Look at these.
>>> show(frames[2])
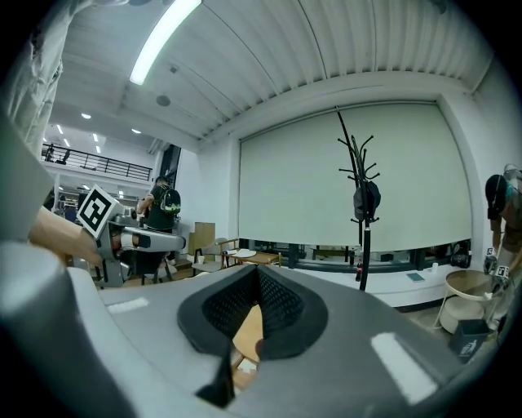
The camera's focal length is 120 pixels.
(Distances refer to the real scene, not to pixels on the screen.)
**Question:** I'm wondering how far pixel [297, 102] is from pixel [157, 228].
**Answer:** approximately 271cm

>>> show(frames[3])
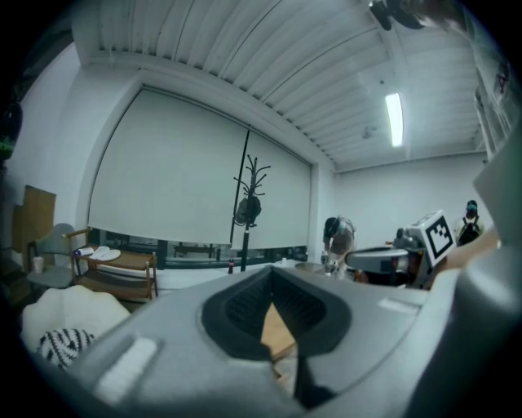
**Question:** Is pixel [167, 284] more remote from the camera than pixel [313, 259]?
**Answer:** no

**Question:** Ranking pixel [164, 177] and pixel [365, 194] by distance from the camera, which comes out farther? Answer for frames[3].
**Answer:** pixel [365, 194]

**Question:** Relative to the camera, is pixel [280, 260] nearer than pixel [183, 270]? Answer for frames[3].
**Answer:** no

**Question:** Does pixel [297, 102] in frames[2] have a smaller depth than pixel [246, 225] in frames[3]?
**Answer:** no

